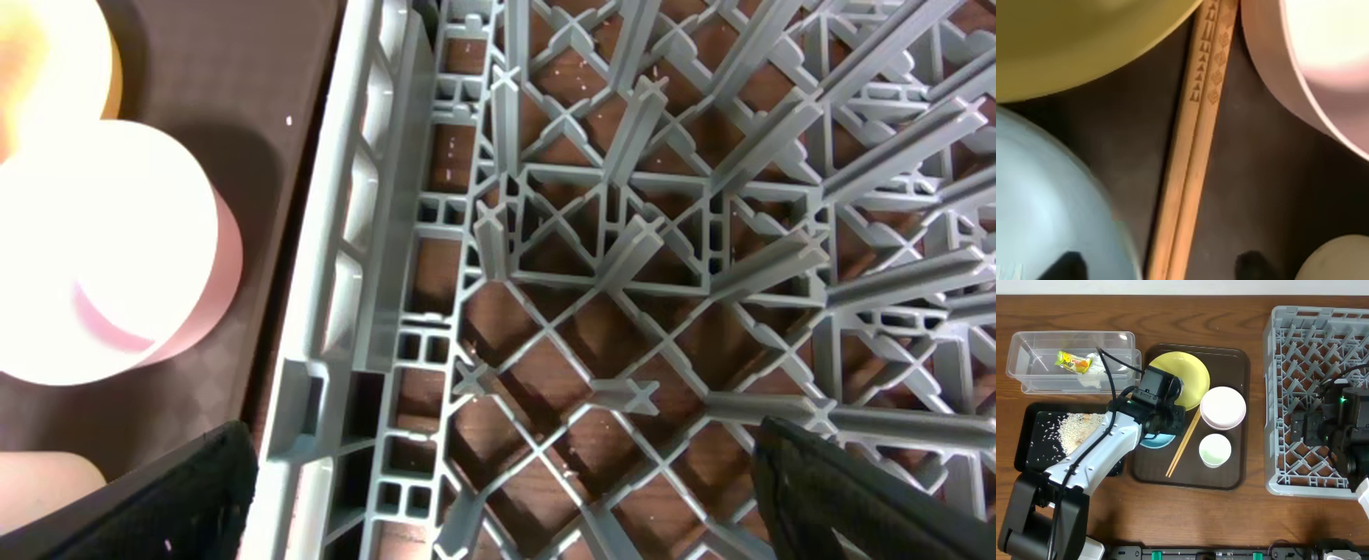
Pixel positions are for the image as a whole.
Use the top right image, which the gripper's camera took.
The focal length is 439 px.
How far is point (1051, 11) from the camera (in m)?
0.147
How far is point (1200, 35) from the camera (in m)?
0.160
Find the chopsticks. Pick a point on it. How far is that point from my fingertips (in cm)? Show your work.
Where the fingertips would meet: at (1153, 274), depth ≈ 9.5 cm
Chopsticks: at (1200, 105), depth ≈ 16.3 cm
Ahead = object depth - fingertip depth = 16.3 - 9.5 = 6.8 cm
Right of the fingertips ≈ 1.7 cm
Down from the fingertips ≈ -3.9 cm
Distance = sqrt(ahead^2 + right^2 + down^2) = sqrt(6.8^2 + 1.7^2 + (-3.9)^2) = 8.0 cm
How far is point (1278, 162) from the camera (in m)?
0.180
